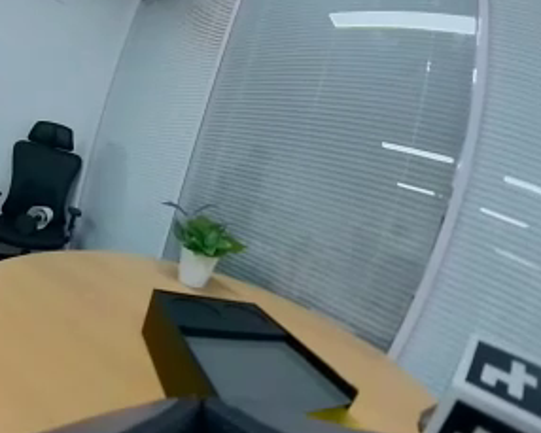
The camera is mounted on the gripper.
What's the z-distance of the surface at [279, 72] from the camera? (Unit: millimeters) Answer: 1182 mm.
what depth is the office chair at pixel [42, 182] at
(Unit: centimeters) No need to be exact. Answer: 159 cm.
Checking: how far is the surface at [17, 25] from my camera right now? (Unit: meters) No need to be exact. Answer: 1.30 m.
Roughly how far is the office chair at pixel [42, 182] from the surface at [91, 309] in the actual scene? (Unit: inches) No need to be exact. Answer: 71 in.
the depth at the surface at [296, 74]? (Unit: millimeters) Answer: 1144 mm.
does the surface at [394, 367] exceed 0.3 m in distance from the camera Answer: Yes.
